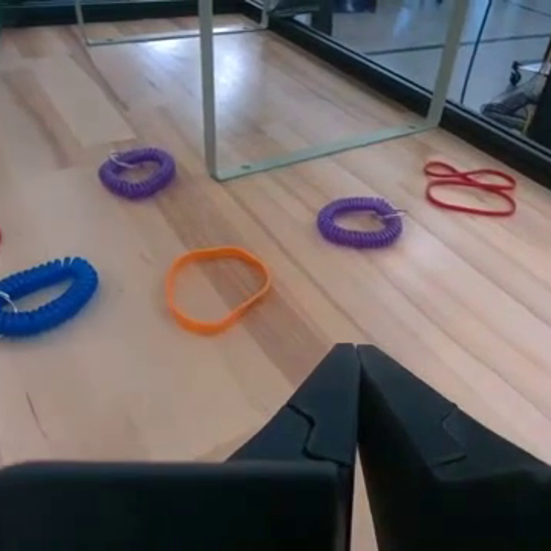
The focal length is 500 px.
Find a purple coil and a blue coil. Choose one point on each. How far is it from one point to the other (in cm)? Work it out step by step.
Purple coil: pixel (361, 239), depth ≈ 30.2 cm
Blue coil: pixel (16, 323), depth ≈ 22.3 cm
Offset in the image plane ≈ 16.9 cm
Depth offset = 30.2 - 22.3 = 7.9 cm
Distance = sqrt(offset in the image plane^2 + depth offset^2) = sqrt(16.9^2 + 7.9^2) = 18.7 cm
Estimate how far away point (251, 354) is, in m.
0.234
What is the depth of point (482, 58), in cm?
336.4
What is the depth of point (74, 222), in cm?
29.6
